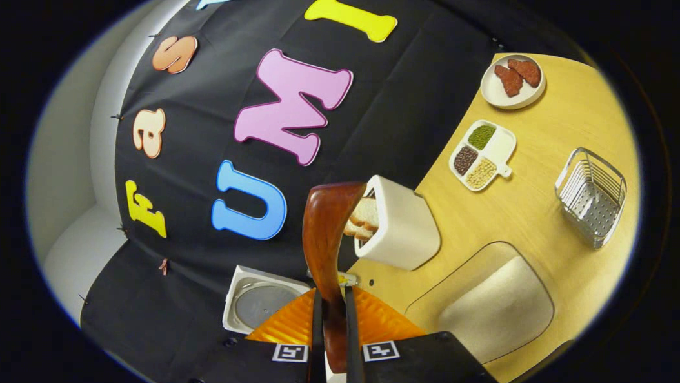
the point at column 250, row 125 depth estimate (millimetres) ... 605
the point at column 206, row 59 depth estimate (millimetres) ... 477
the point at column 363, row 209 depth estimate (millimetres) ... 440
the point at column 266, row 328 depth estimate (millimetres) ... 73
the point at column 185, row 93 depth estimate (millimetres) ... 531
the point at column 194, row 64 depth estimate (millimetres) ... 480
